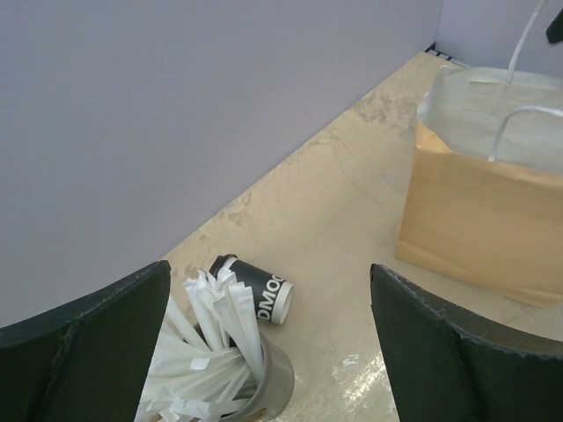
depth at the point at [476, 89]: 37cm.
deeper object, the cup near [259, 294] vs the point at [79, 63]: The cup near [259, 294].
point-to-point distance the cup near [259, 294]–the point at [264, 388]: 15cm.
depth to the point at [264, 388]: 35cm.
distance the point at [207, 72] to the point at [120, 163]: 18cm.
